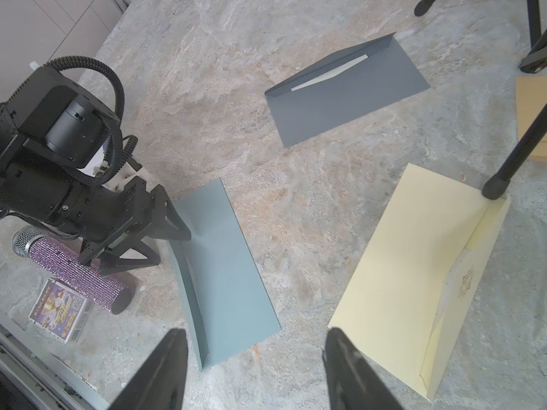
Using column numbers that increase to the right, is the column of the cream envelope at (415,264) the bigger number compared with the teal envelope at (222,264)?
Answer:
Yes
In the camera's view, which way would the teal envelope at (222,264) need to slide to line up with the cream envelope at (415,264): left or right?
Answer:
Right
